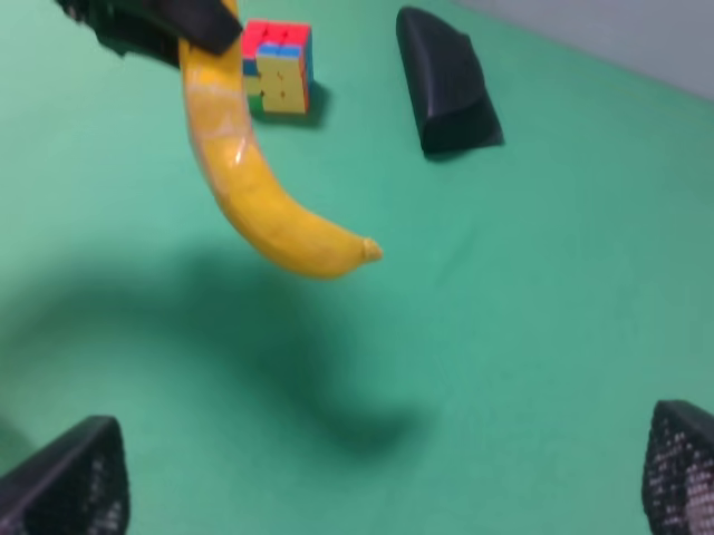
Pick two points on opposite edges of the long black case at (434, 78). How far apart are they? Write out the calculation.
True size ≈ 6.5 cm
Edges: (407, 85), (481, 69)
Size in pixels = √((481 - 407)² + (85 - 69)²) = 76 px
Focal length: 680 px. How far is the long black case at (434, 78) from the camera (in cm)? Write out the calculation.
Depth = focal length × true size / size in pixels = 680 × 6.5 / 76 = 58.2 cm
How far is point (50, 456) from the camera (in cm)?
10.4
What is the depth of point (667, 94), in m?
0.625
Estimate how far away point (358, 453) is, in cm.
39.3
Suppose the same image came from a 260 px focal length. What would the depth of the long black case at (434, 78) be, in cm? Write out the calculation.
Depth = focal length × true size / size in pixels = 260 × 6.5 / 76 = 22.2 cm
